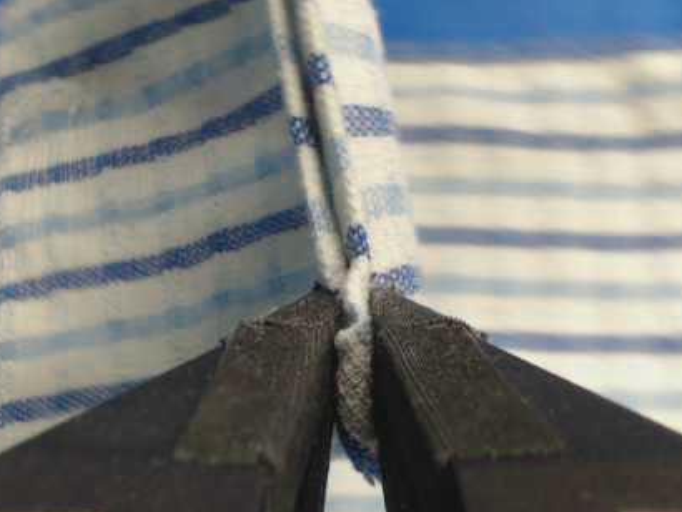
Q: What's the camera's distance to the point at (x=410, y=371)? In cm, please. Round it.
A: 11cm
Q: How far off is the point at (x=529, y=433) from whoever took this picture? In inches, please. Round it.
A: 3in
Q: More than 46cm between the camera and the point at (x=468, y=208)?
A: no
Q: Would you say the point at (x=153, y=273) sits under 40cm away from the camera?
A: yes
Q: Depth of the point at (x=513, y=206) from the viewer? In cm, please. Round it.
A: 27cm
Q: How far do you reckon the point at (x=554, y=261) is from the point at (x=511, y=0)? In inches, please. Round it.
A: 3in
